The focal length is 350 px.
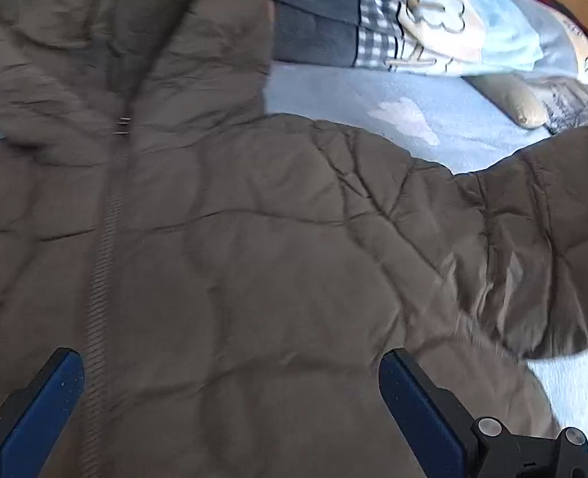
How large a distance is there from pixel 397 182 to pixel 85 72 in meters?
0.305

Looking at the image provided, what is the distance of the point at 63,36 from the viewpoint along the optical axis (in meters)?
0.261

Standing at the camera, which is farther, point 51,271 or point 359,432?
point 51,271

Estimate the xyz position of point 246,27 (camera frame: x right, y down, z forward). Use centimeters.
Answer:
(-3.3, -17.7, 25.7)

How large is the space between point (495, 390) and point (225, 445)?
0.140 metres

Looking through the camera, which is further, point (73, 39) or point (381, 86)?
point (381, 86)

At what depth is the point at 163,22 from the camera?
27.4 centimetres

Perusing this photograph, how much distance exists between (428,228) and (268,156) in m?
0.123

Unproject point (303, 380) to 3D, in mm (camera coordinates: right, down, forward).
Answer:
(6, 62, 147)

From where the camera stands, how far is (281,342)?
0.158m

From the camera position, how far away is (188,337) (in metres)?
0.154

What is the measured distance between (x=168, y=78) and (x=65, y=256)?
167 mm

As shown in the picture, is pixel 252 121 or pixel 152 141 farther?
pixel 252 121

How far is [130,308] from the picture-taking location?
15.9 centimetres

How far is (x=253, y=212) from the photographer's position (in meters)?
0.213

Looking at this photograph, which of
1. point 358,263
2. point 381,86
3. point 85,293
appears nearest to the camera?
point 85,293

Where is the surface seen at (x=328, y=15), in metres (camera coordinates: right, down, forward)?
(0.058, -0.296, 0.405)

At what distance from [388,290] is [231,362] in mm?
92

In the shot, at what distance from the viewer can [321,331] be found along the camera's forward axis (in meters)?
0.165

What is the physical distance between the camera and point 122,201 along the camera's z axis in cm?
20.5

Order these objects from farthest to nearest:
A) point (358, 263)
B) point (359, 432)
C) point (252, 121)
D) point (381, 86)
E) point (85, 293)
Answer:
1. point (381, 86)
2. point (252, 121)
3. point (358, 263)
4. point (85, 293)
5. point (359, 432)

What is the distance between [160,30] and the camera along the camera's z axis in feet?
0.919

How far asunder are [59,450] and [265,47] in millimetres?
322
